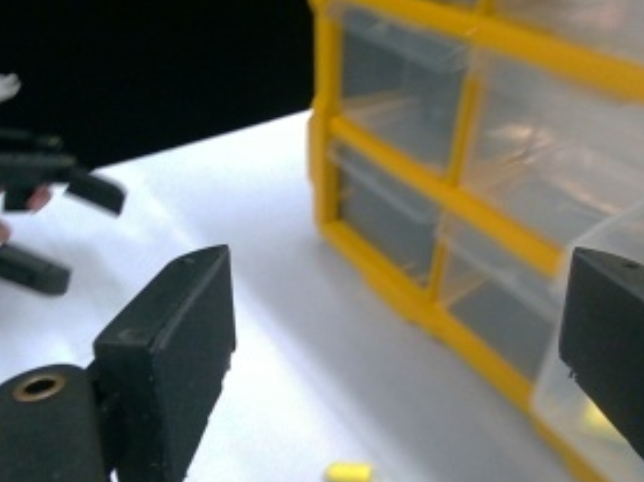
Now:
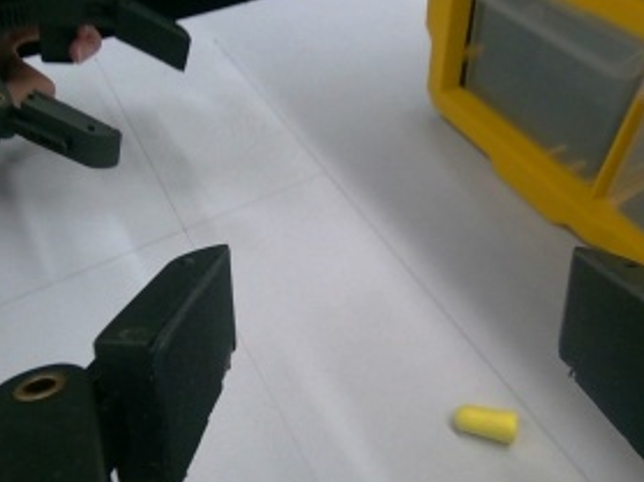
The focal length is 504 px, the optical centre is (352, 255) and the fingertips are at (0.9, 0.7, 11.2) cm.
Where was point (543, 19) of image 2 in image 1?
[380, 182]
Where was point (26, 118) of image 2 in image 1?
out of view
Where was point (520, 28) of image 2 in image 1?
[370, 183]
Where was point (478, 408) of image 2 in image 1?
[344, 464]
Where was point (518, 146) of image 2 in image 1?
[379, 264]
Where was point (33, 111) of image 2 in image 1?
[1, 259]
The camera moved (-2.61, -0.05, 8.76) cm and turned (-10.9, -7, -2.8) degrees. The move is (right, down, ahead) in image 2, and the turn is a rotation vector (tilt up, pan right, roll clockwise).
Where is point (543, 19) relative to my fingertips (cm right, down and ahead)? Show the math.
Match in image 1: (380, 182)
Lens distortion: small
Corrected for the turn = (380, 182) rotated by (10.9, 7, 2.8) degrees = (452, 81)
Disparity in x = 452 - 543 = -91 px
Pixels from centre = 452 - 352 = 100 px
Depth = (focal length · move right - pixels from centre · move ahead) / disparity = (504 · (-2.61) - 100 · 8.76) / (-91) = (-1315.44 - 876) / (-91) = -2191.44 / (-91) = 24.1 cm
Right of the camera = (x - centre x) · depth / focal length = (543 - 352) · 24.1 / 504 = 9.1 cm
Down from the camera = (y - centre y) · depth / focal length = (19 - 255) · 24.1 / 504 = -11.3 cm
Offset = (right, down, depth) - fingertips = (9.1, -11.3, 24.1) - (0.9, 0.7, 11.2) = (8.2, -12.0, 12.9) cm
Would the fingertips close on that exact spot? no
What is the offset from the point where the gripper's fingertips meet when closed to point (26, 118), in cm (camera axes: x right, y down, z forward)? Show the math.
Match in image 1: out of view, so can't triangulate
Depth by eye ≈ 21.1 cm
Right of the camera ≈ -13.8 cm
Down from the camera ≈ -5.8 cm
Offset = (right, down, depth) - fingertips = (-13.8, -5.8, 21.1) - (0.9, 0.7, 11.2) = (-14.7, -6.5, 9.9) cm
Would the fingertips close on that exact spot? no
